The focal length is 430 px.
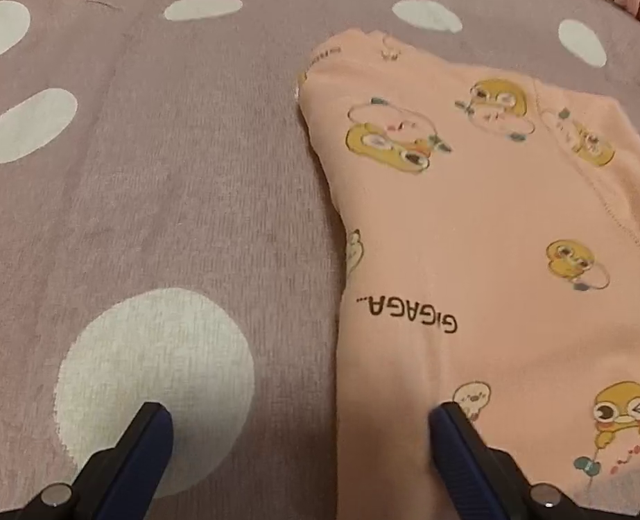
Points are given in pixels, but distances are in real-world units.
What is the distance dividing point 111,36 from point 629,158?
35.8 centimetres

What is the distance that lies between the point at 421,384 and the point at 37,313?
13.4cm

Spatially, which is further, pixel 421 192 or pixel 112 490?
pixel 421 192

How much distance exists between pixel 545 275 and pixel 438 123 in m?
0.084

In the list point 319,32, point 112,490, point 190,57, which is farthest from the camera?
point 319,32

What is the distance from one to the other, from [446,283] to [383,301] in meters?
0.024

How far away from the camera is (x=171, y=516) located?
0.097 m

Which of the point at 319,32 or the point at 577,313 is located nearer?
the point at 577,313

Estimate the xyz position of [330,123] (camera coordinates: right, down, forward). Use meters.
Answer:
(0.005, -0.057, 0.171)

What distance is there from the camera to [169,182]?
0.574ft

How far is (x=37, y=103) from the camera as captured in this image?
0.211m

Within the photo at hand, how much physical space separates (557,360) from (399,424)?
0.061m

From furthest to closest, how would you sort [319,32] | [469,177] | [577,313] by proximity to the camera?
1. [319,32]
2. [469,177]
3. [577,313]

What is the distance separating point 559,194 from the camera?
0.168m

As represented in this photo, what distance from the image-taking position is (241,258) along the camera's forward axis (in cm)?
15.4

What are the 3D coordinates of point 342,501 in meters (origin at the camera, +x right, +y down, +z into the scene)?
(0.007, 0.064, 0.101)

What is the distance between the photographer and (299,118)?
21.2 cm

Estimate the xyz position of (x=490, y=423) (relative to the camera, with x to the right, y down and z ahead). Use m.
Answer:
(0.050, 0.046, 0.110)

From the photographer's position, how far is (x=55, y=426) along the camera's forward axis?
107 mm

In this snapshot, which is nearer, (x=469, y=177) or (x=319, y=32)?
(x=469, y=177)

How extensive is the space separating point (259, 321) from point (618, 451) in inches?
5.21

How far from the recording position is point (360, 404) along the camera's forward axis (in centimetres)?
10.9

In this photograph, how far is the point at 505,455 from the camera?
0.083 metres
